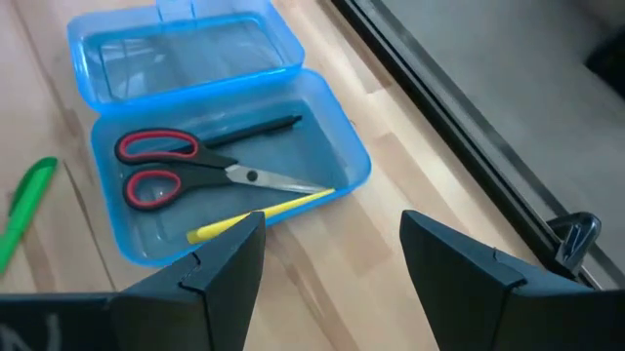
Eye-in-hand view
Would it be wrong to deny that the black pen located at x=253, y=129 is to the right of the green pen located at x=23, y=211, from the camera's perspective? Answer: yes
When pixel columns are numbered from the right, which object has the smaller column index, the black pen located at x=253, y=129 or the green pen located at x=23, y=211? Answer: the black pen
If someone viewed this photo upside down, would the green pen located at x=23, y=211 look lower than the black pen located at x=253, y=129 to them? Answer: no
